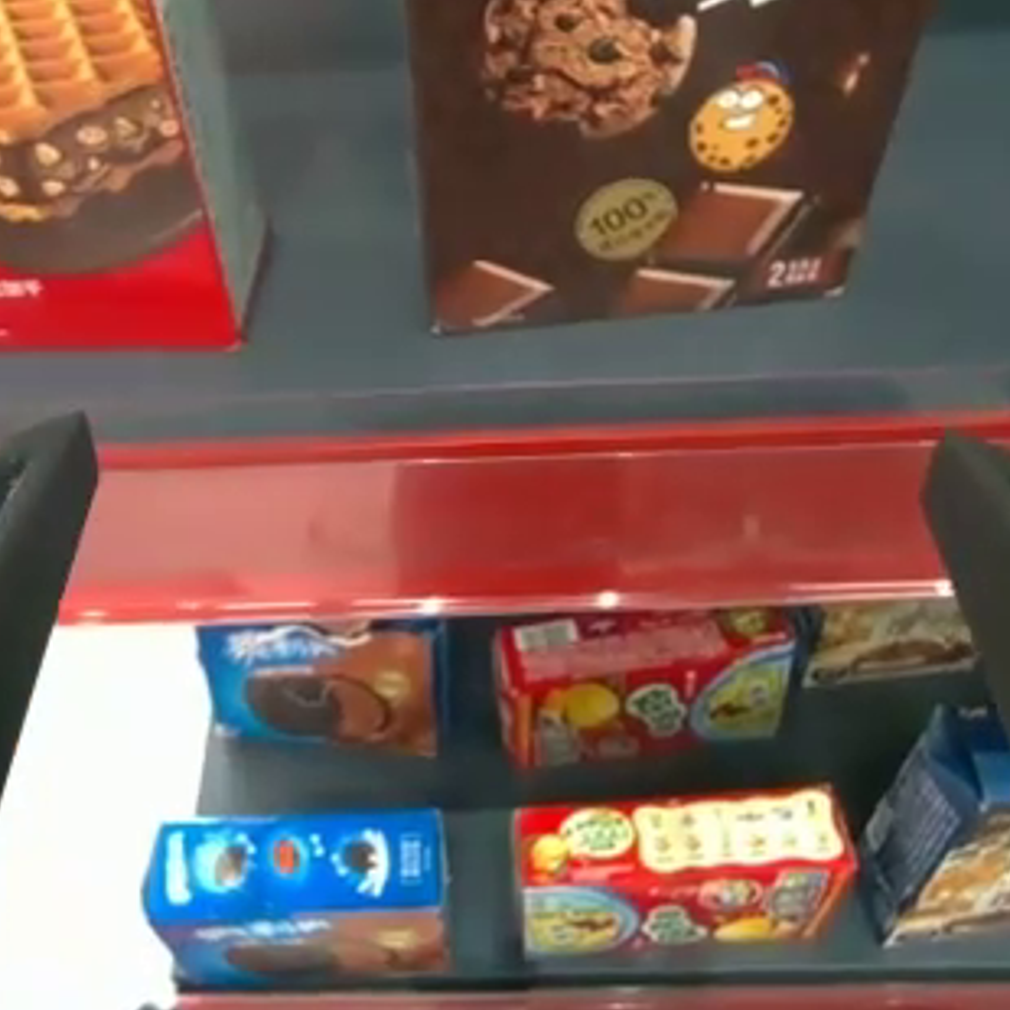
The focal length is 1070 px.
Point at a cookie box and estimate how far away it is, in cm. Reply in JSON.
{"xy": [666, 871], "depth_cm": 43.7}
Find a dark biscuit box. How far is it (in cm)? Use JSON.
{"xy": [659, 63], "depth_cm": 16.9}
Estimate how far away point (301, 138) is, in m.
0.269
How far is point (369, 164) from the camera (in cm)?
26.0
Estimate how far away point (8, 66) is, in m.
0.178
